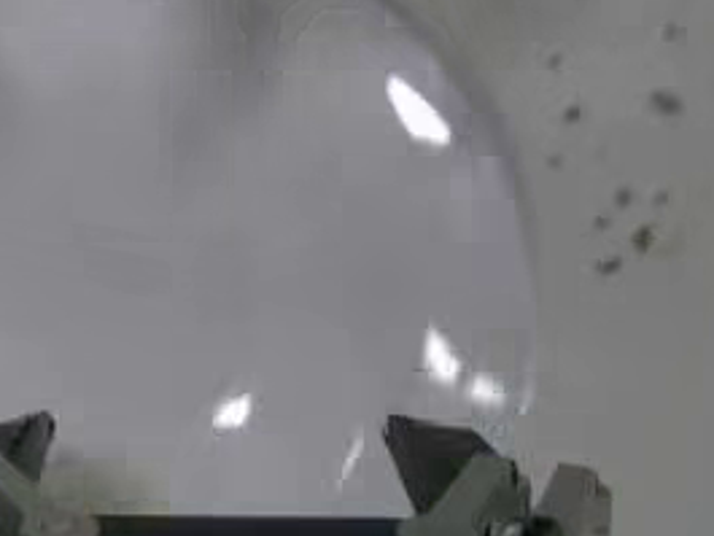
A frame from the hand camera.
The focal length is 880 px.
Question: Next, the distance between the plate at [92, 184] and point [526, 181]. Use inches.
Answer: ~6.9 in.

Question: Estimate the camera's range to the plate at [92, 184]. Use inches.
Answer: ~12.3 in.

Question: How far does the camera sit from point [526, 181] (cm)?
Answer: ~37.4 cm.

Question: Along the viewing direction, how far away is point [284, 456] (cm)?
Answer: ~35.0 cm.

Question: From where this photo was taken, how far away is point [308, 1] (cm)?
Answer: ~31.4 cm.

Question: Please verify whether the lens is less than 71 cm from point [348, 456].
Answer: Yes.

